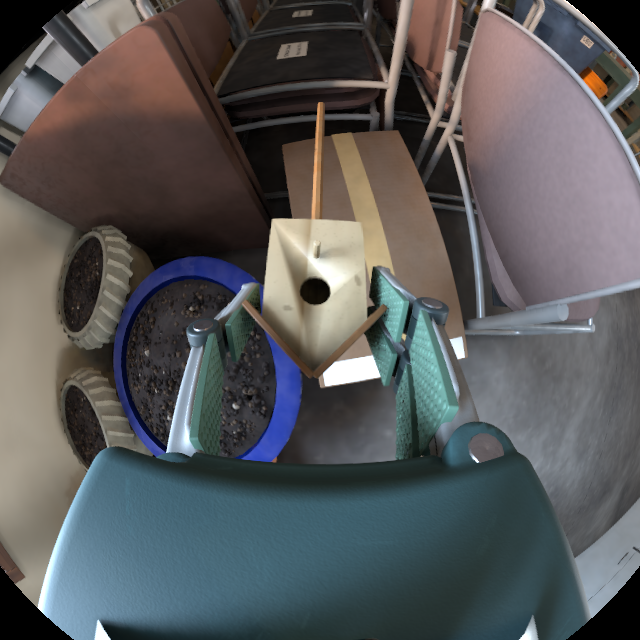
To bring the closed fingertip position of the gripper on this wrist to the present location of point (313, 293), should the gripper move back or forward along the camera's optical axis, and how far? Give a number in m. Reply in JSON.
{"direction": "forward", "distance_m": 0.039}

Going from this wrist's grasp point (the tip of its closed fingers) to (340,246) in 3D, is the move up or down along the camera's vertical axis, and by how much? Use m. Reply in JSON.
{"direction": "up", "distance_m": 0.043}

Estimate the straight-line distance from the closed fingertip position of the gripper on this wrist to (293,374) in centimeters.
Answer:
27.2

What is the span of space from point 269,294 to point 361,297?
0.190 ft

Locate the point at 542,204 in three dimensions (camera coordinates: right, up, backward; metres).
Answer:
(0.237, 0.123, -0.161)

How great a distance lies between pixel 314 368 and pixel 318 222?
100 millimetres

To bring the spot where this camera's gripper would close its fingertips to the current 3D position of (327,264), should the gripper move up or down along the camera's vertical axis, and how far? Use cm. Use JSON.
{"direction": "up", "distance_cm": 3.0}

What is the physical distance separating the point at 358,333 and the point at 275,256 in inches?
2.90

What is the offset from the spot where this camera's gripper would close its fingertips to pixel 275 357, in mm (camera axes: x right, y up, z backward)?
(-76, -74, -253)

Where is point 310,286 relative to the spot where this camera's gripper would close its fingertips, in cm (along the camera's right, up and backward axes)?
(-0.4, 2.3, -4.0)

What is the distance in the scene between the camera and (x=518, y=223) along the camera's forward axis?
0.704 ft

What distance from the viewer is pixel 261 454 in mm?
417

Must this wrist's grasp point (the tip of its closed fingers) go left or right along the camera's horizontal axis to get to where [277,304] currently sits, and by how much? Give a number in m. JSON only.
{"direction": "left", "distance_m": 0.022}

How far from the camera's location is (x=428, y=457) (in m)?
0.048

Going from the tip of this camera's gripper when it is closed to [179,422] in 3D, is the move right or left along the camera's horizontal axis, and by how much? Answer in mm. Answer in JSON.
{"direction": "left", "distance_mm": 47}

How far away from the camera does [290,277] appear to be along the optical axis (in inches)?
6.00

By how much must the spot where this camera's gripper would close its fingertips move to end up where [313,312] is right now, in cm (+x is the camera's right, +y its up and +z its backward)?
(0.0, -0.2, 2.7)

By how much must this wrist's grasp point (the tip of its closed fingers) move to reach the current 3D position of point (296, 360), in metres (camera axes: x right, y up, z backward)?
(-0.009, -0.029, 0.042)

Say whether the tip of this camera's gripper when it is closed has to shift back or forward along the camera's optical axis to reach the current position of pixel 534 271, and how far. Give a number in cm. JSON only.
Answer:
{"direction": "forward", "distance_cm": 2.9}

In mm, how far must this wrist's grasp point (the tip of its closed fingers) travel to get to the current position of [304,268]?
35
